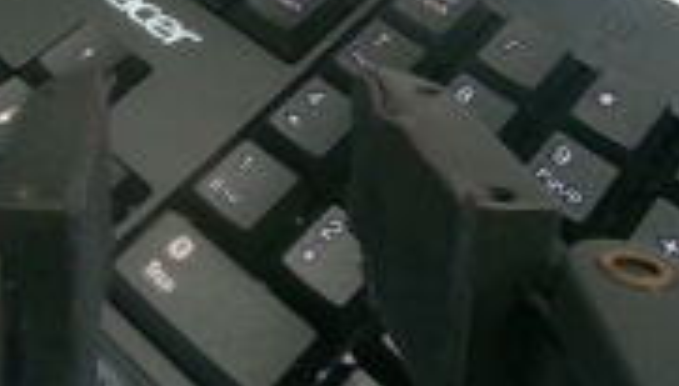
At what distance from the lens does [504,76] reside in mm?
158

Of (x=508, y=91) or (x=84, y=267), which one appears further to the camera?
(x=508, y=91)

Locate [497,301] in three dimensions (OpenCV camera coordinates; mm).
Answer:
(13, 9, 78)

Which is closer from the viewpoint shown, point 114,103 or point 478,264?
point 478,264

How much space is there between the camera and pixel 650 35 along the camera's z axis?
0.172 meters

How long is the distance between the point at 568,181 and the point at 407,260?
68mm

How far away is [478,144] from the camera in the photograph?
8.6cm

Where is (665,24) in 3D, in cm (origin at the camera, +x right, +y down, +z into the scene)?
(6.3, -3.4, 17.4)

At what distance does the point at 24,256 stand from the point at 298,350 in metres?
0.060

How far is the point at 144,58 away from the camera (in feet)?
0.503

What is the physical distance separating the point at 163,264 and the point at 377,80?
0.051m

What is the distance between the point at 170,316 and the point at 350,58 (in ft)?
0.199

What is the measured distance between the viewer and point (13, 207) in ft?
0.231

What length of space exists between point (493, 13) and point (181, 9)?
0.204 feet

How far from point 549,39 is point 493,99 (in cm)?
1.9

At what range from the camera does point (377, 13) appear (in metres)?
0.165

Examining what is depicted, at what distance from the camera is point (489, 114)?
0.504 feet

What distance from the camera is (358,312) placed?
0.132 meters

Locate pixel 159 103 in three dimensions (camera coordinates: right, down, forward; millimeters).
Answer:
(-33, -17, 148)

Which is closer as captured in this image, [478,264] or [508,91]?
[478,264]

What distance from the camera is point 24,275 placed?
0.236 feet
